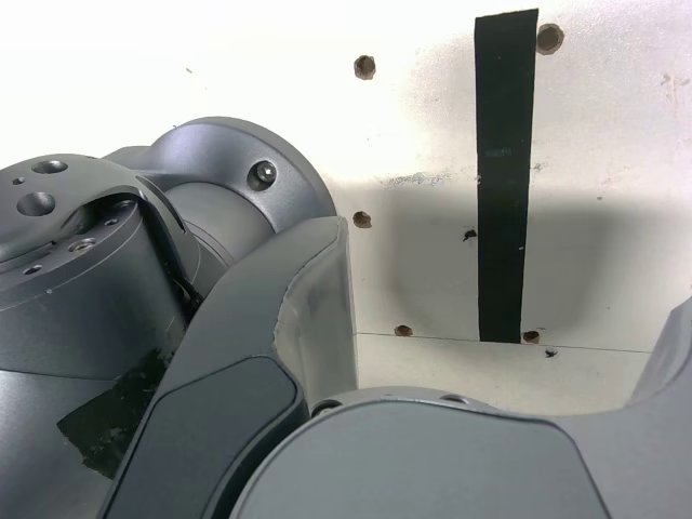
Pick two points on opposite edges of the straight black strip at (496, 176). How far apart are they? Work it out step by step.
Actual size ≈ 2.0 cm
Edge pixels: (477, 176), (529, 176)
Size in pixels = 529 - 477 = 52 px
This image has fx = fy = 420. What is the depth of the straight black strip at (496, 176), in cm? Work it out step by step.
Depth = focal length * actual size / size in pixels = 420 * 2.0 / 52 = 16.2 cm
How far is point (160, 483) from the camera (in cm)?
5.8
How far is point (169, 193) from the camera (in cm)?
18.1
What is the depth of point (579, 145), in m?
0.157
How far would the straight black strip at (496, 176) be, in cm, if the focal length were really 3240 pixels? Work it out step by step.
Depth = focal length * actual size / size in pixels = 3240 * 2.0 / 52 = 124.6 cm
